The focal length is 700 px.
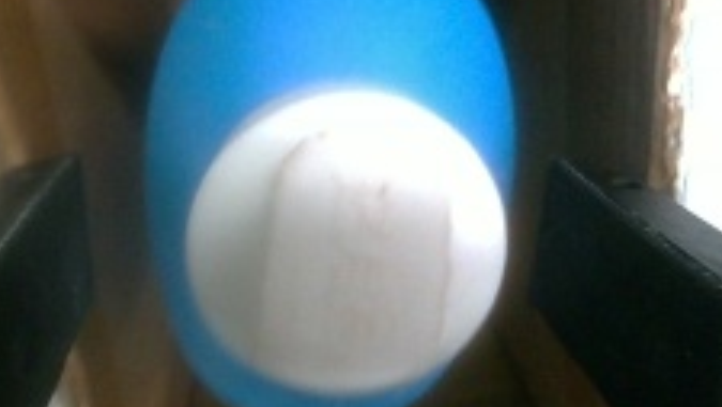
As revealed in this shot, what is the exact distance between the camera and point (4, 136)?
0.082 m

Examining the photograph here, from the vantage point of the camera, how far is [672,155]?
90mm

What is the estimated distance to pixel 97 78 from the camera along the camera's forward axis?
13.8 cm

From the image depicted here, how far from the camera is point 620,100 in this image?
3.78 inches

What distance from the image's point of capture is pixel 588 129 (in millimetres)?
106

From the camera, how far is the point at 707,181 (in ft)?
0.932

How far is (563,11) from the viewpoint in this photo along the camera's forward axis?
127 mm

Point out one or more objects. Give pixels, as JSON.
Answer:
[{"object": "blue bottle", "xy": [332, 171]}]
